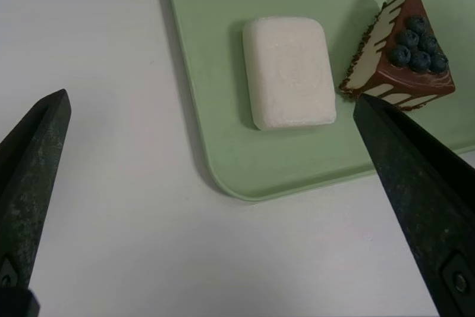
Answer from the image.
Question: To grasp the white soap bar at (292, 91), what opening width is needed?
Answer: about 63 mm

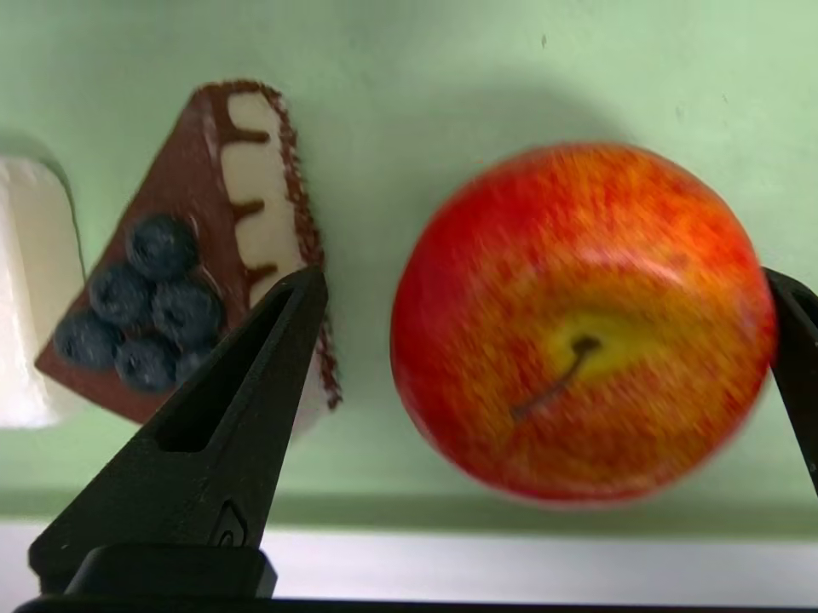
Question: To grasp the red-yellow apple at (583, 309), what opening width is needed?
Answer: about 69 mm

